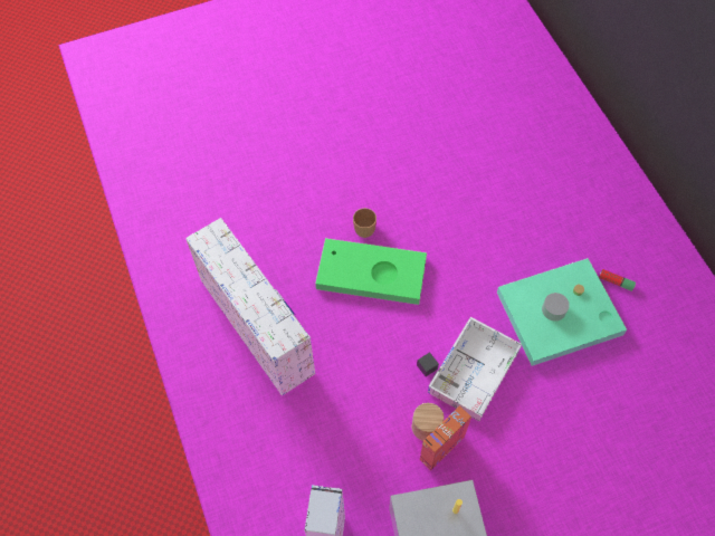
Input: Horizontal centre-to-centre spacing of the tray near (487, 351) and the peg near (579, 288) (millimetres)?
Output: roughly 189 millimetres
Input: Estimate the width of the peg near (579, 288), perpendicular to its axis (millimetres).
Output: roughly 14 millimetres
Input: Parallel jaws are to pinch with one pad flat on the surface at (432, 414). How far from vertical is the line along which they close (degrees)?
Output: roughly 0°
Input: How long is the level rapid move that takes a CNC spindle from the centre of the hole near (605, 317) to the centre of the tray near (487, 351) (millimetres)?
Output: roughly 199 millimetres
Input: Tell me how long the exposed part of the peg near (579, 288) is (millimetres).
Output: roughly 8 millimetres
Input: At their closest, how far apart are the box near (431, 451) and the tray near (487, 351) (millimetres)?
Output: roughly 23 millimetres
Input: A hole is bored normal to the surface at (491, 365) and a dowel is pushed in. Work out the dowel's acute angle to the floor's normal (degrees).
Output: roughly 0°
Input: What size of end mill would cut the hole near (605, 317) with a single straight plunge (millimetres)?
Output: roughly 19 millimetres
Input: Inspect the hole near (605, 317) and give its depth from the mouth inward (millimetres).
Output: roughly 4 millimetres
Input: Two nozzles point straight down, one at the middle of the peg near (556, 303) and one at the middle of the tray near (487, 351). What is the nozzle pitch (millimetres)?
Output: roughly 142 millimetres
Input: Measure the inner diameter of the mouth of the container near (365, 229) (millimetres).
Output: roughly 32 millimetres
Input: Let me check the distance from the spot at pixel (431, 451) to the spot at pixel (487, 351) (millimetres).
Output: roughly 199 millimetres
